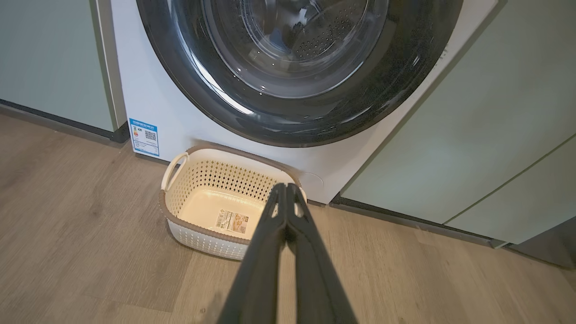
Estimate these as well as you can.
Query: Please estimate how far the spot at (410,290) lies from the spot at (433,86). (in cm) Just the number.
Result: 57.3
Query: Would you say the spot at (433,86) is behind the spot at (410,290), depth-wise, from the camera's view? (Y/N)
Result: N
Query: How far into the scene is the spot at (461,274), counting from the camera? (in cm) Just the number.
Result: 73.6
Query: Depth of the spot at (95,177) minus depth of the spot at (344,61)? (in cm) Just the number.
Result: 17.4
Query: From the camera, how far is the spot at (496,34)? (in cm) Just the number.
Result: 34.5
Query: Estimate depth: the spot at (73,173). (in cm) Just the number.
Result: 55.7
Query: Measure the straight-line distance from the spot at (73,173) to the spot at (496,34). (in cm) Just the number.
Result: 97.1
Query: What's the straight distance from the spot at (461,274) over to the spot at (95,177)? (in cm) Just the number.
Result: 118.7
